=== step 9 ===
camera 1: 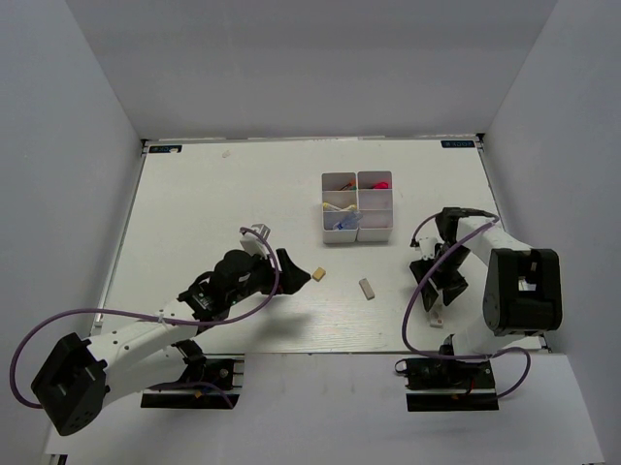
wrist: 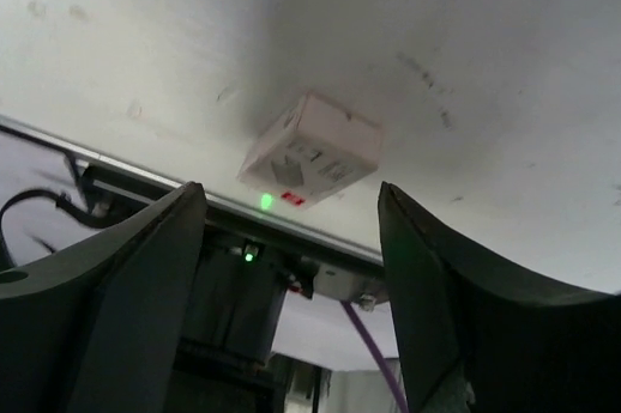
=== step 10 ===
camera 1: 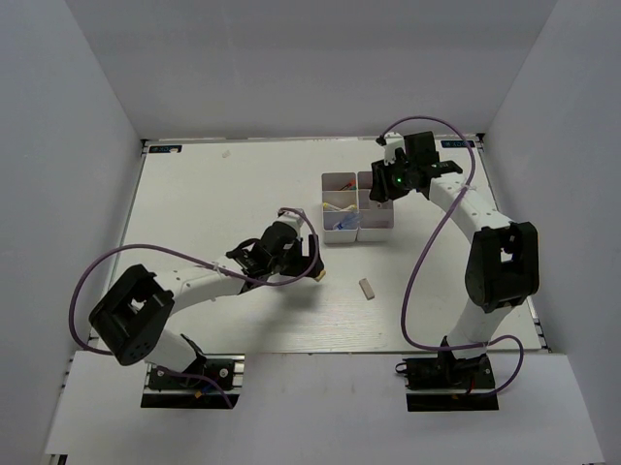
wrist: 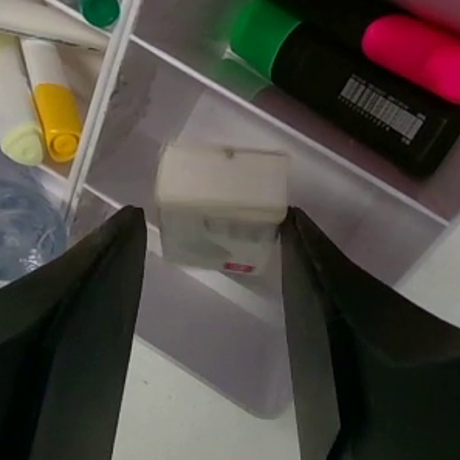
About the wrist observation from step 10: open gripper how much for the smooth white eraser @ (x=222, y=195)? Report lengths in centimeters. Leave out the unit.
2.8
